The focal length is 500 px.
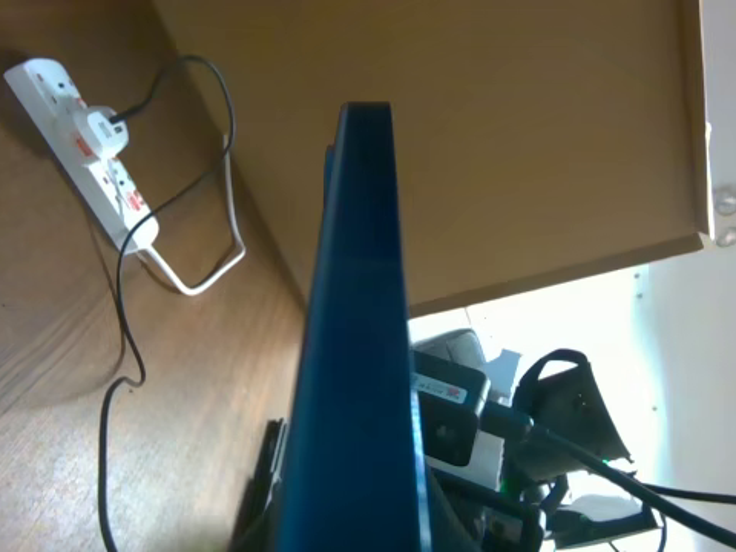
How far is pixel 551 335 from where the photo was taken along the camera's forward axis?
3.104 m

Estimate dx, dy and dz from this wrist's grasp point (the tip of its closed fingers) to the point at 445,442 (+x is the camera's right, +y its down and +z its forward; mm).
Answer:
(34, 40, 125)

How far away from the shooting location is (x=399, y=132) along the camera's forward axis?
2.887 ft

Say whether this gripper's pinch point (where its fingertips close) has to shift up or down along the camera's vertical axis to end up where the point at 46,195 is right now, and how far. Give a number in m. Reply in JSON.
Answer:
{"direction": "up", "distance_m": 0.112}

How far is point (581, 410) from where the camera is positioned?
0.281 metres

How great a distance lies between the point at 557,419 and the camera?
0.282 metres

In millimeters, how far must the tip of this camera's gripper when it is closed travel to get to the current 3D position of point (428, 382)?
120

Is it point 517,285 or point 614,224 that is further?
point 517,285

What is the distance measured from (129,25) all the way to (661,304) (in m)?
3.115

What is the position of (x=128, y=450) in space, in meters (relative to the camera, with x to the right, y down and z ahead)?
(-0.232, 0.168, 0.480)

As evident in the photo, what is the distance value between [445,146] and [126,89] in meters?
0.510

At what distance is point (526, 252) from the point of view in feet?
3.233

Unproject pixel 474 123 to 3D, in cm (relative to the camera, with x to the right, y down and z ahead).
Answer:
(18.4, -26.3, 85.6)

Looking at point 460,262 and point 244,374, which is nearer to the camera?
point 244,374

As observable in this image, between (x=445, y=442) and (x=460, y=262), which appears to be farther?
(x=460, y=262)

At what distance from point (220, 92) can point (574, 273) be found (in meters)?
0.757

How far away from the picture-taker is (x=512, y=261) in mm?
1001

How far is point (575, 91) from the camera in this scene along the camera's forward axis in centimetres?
80.5

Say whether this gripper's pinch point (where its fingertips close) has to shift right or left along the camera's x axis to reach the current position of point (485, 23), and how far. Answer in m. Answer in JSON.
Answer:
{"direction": "right", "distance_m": 0.183}

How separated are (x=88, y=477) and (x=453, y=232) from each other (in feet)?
2.405

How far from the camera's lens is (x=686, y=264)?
284.8 cm

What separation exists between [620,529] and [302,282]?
2.456ft

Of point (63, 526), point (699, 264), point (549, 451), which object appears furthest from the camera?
point (699, 264)

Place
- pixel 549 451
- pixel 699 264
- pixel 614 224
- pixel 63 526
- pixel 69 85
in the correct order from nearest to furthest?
pixel 549 451 < pixel 63 526 < pixel 69 85 < pixel 614 224 < pixel 699 264

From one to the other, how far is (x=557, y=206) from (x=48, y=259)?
80.4cm

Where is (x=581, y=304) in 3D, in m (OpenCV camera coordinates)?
(1.306, 0.173, 3.015)

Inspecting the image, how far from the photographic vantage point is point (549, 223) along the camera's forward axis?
0.944 metres
